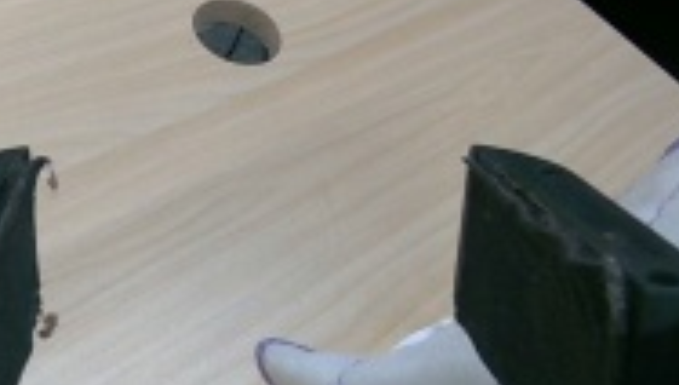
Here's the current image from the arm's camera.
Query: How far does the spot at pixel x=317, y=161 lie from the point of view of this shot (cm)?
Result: 38.4 centimetres
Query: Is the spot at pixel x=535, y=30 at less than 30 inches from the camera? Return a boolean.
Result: True
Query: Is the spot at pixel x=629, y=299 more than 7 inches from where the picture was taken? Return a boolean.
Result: False
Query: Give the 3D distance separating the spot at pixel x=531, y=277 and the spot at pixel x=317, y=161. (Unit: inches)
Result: 11.7 inches
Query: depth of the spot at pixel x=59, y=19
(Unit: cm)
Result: 37.0 centimetres
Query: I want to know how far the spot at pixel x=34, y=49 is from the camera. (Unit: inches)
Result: 13.9 inches
